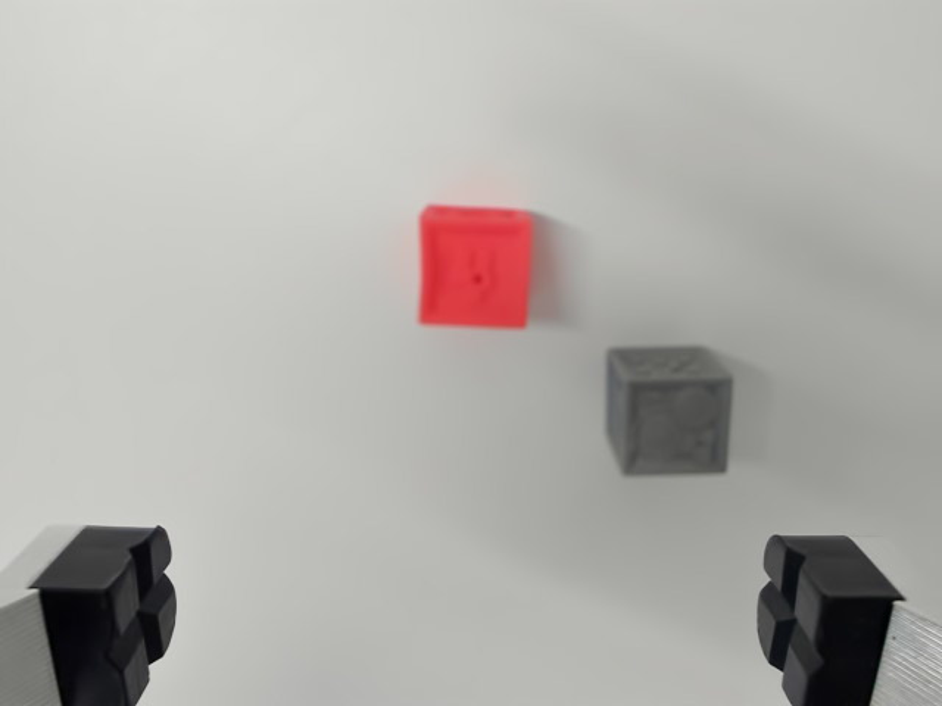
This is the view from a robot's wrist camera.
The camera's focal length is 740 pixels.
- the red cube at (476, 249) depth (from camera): 359 millimetres
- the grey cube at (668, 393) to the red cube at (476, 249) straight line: 121 millimetres
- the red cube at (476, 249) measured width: 51 millimetres
